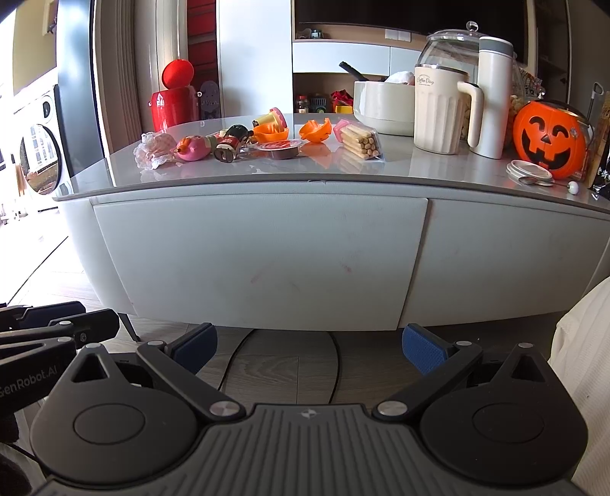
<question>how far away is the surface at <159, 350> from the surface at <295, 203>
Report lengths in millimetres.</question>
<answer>That's roughly 264 millimetres.</answer>
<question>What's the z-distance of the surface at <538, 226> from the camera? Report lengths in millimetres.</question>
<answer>Estimated at 320 millimetres.</answer>
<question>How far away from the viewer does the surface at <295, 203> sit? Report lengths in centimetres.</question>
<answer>The surface at <295, 203> sits about 32.2 centimetres away.</answer>
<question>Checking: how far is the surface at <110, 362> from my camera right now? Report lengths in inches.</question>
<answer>2.6 inches, roughly.</answer>
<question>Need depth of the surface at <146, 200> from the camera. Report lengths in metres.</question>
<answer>It's about 0.318 metres away.</answer>
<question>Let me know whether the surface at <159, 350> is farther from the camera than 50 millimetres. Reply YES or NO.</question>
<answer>YES</answer>
